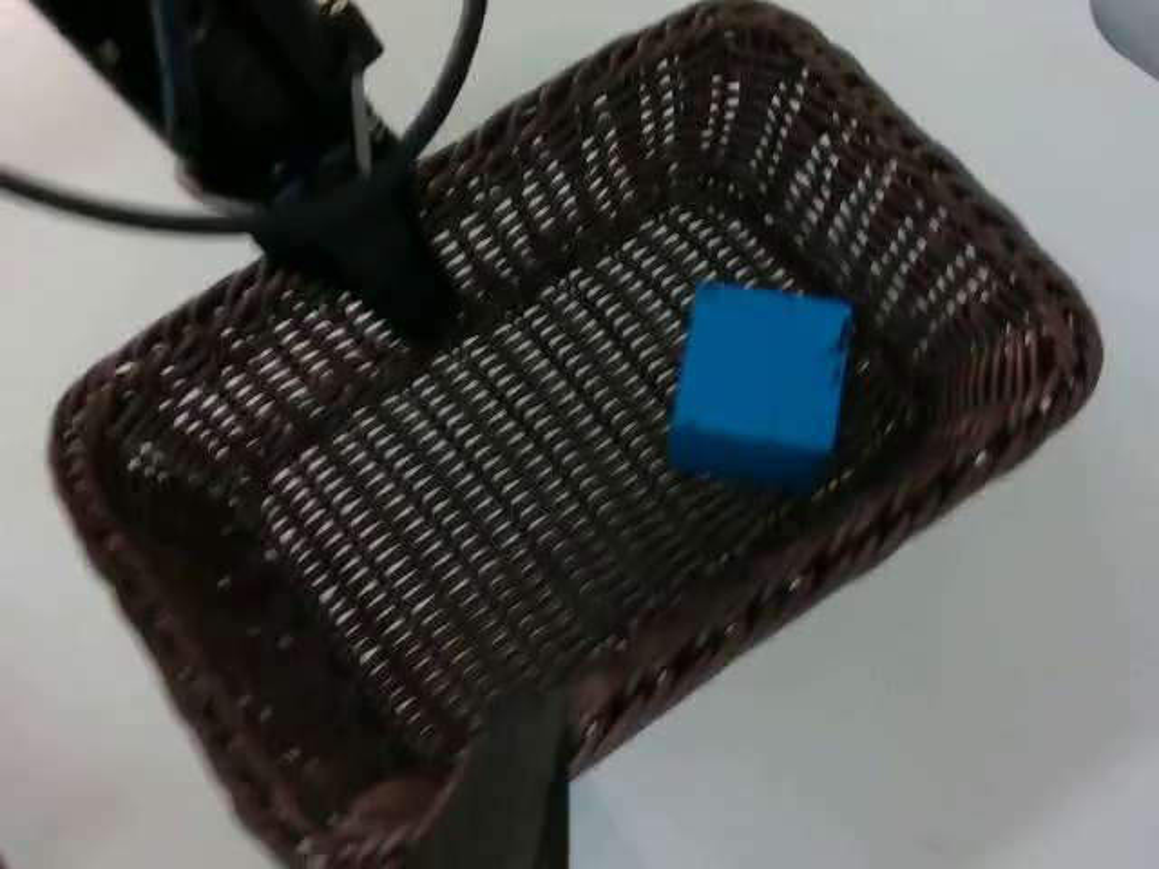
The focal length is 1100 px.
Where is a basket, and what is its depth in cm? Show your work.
Pixel: (1015, 272)
Endpoints: (161, 673), (972, 177)
Size in pixels = sqrt((972 - 161)^2 + (673 - 177)^2) = 951 px
Physical size: about 30.6 cm
Distance = focal length * physical size / size in pixels = 1100 * 30.6 / 951 = 35.4 cm
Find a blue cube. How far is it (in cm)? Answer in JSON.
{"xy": [761, 384], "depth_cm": 36.0}
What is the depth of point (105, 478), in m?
0.384
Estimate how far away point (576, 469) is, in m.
0.478
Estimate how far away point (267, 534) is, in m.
0.470
